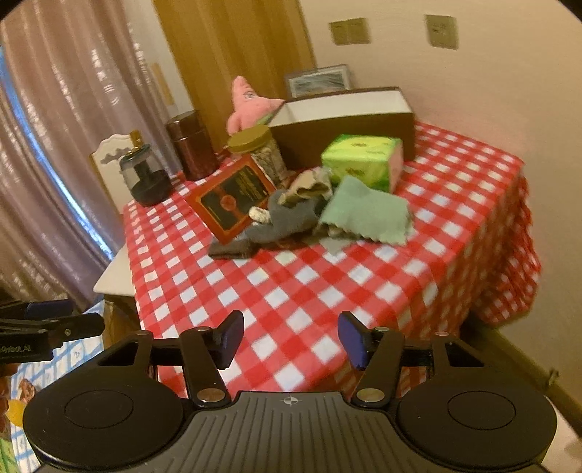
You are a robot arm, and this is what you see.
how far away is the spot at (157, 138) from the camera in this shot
1429 millimeters
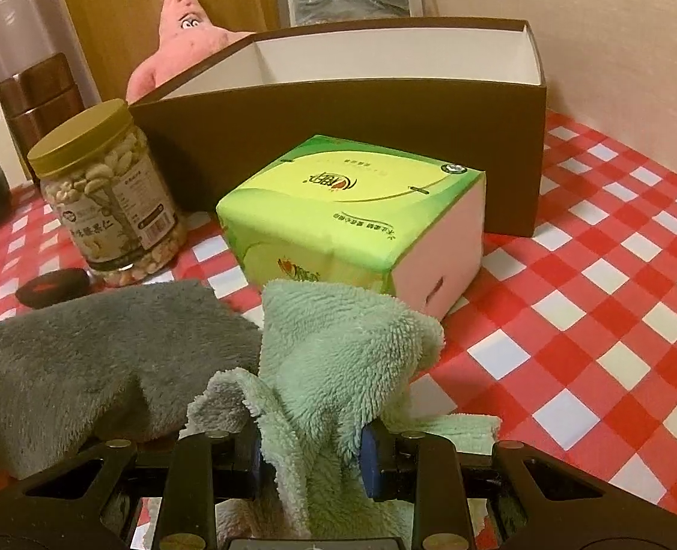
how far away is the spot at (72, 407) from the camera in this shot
194 millimeters
